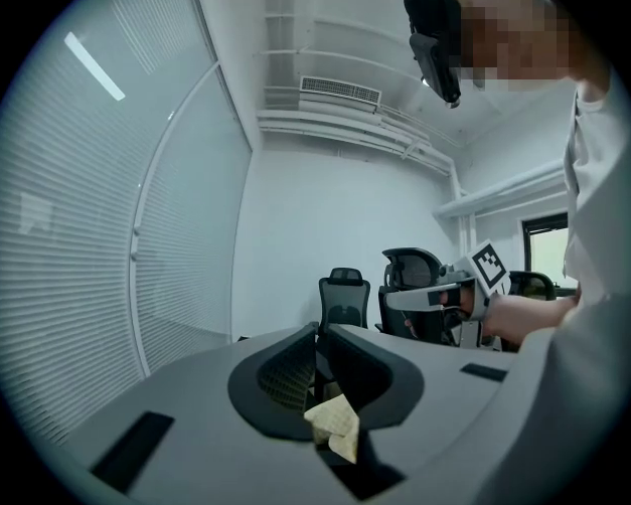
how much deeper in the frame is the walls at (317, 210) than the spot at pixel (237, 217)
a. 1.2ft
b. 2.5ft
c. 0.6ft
a.
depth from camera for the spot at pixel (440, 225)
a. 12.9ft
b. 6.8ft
b.
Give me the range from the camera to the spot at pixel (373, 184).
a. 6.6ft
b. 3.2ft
a.
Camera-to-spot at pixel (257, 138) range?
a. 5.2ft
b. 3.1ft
a.
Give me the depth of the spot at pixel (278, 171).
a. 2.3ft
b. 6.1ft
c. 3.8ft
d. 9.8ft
b.
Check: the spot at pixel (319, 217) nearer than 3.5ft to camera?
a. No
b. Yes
a.
